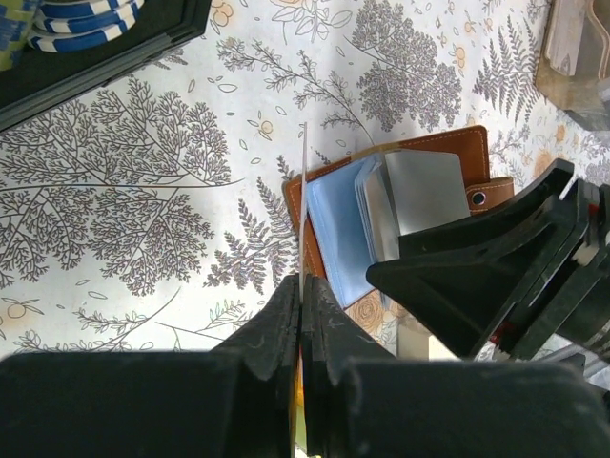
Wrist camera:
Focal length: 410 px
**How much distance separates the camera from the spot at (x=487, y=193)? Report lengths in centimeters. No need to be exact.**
It's about 28 centimeters away.

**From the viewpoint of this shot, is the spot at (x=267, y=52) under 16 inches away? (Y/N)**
Y

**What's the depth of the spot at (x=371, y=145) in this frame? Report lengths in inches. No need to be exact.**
It's roughly 12 inches from the lens.

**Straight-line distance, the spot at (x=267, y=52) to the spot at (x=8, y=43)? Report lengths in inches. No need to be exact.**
The distance is about 6 inches.

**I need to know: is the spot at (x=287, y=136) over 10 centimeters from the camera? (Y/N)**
Y

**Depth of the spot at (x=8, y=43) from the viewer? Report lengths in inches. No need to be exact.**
Maybe 5 inches.

